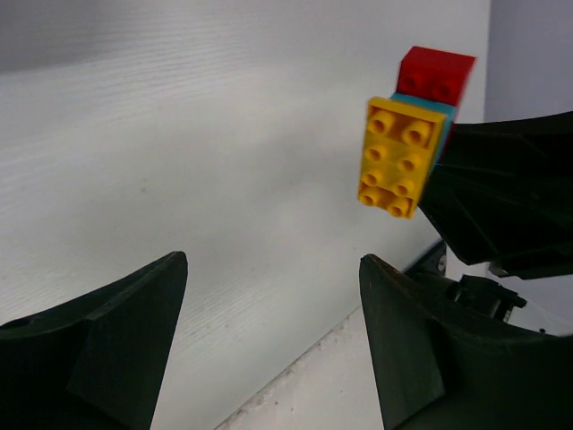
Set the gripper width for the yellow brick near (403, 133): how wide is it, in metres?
roughly 0.032 metres

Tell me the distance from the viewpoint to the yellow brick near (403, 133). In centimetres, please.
Roughly 14.9 centimetres.

